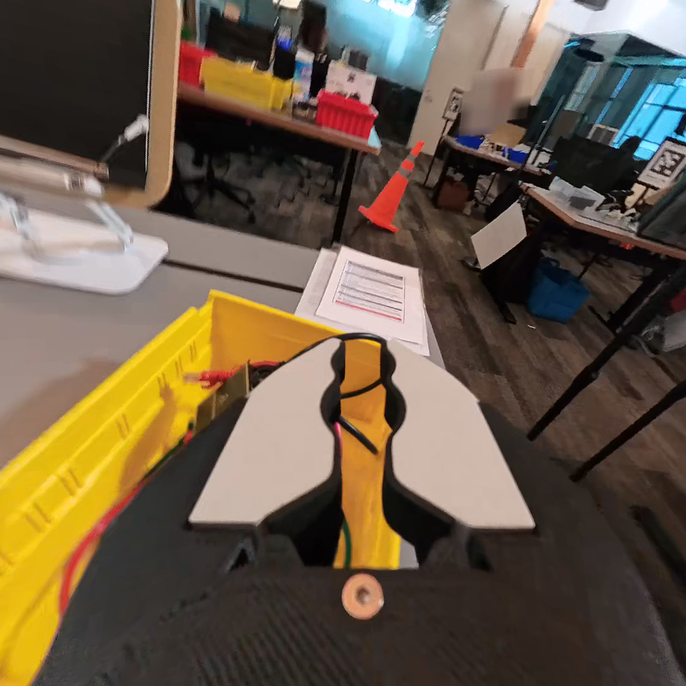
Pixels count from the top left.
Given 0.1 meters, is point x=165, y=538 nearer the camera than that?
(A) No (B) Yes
(B) Yes
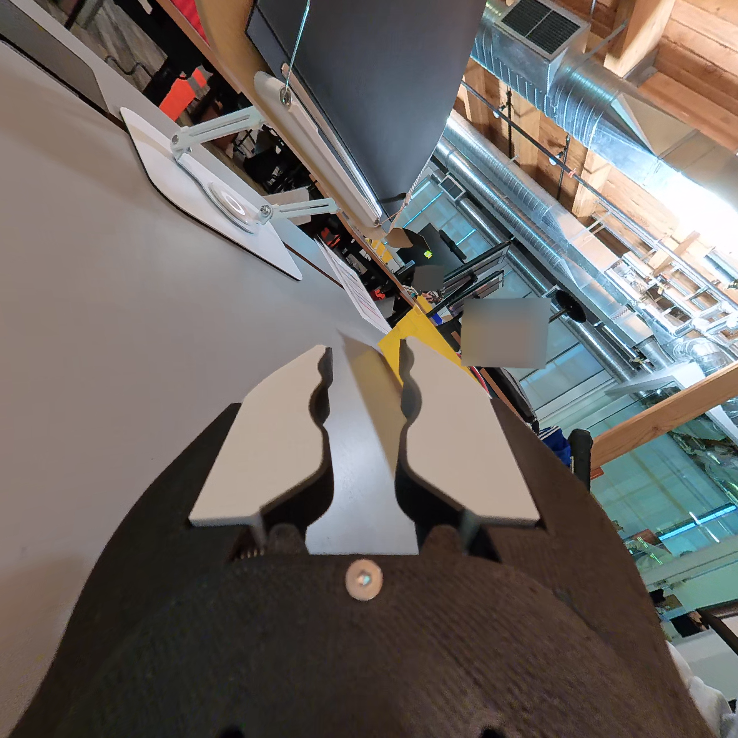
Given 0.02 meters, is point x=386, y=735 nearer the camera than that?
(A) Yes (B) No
(B) No
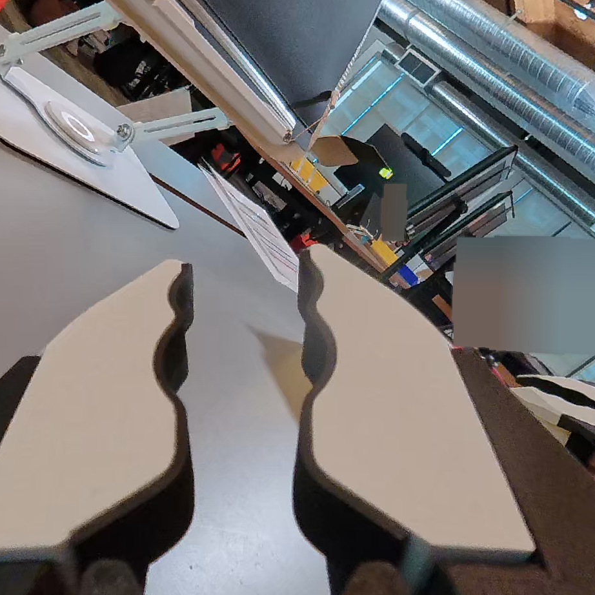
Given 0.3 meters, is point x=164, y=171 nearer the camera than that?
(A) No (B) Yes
(A) No
